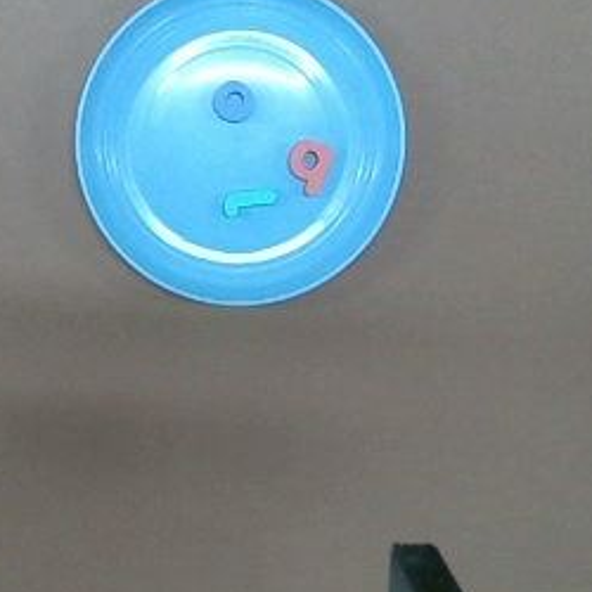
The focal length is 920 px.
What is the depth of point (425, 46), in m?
0.572
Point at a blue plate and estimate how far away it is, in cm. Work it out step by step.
Position in the image: (237, 112)
Opposite edges: (76, 140), (403, 140)
Size in pixels = 403 - 76 = 327 px
Real size: about 19.7 cm
Distance = focal length * real size / size in pixels = 920 * 19.7 / 327 = 55.4 cm
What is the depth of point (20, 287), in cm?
58.3
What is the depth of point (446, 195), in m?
0.583
